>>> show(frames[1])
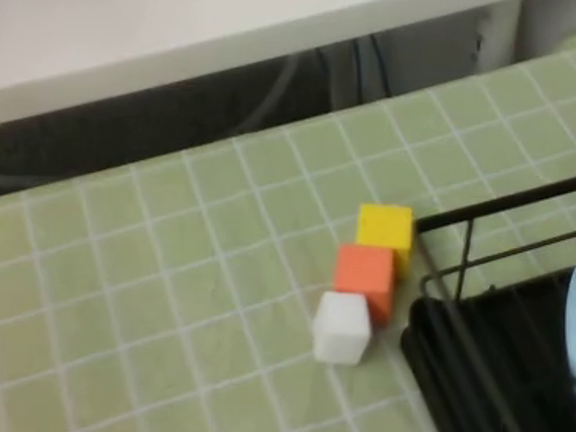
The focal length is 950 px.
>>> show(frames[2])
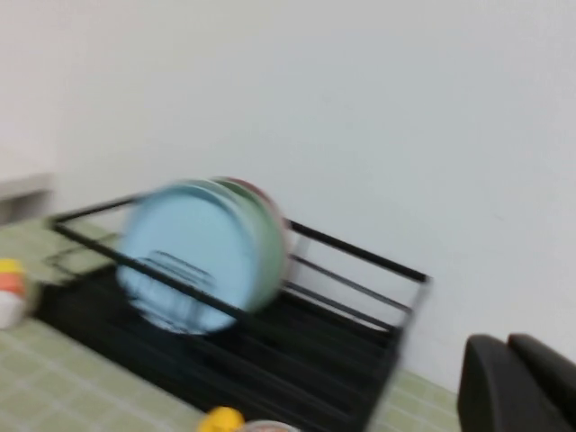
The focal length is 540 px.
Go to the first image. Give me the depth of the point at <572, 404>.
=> 0.550 m
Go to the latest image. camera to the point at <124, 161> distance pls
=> 0.888 m
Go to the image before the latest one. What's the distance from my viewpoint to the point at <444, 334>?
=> 0.566 m
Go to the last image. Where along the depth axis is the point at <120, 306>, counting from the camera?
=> 0.681 m
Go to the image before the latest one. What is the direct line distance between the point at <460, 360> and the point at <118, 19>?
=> 0.411 m
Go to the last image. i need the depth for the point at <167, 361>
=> 0.612 m
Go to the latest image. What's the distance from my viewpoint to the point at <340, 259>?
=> 0.795 m
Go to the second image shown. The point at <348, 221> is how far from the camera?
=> 0.763 m
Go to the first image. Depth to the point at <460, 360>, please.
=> 0.554 m
